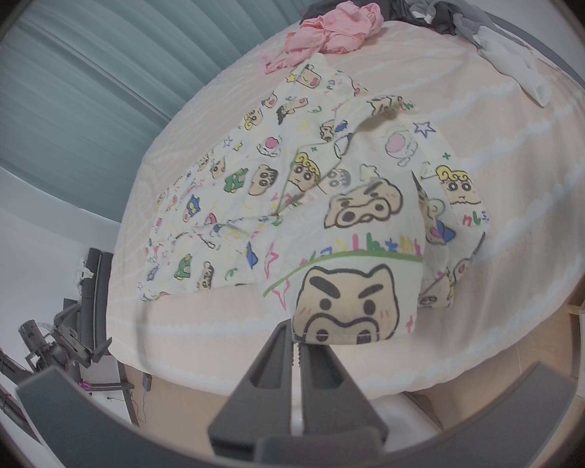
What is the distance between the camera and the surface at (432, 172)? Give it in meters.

0.133 m.

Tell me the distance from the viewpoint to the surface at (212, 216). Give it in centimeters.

26.9 cm, roughly.

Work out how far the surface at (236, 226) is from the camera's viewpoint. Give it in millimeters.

I'd say 213 mm.

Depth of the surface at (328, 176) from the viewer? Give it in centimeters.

Somewhere near 19.0 cm.

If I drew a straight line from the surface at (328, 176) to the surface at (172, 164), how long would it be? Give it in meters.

It comes to 0.584 m.

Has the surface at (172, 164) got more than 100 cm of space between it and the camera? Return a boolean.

false

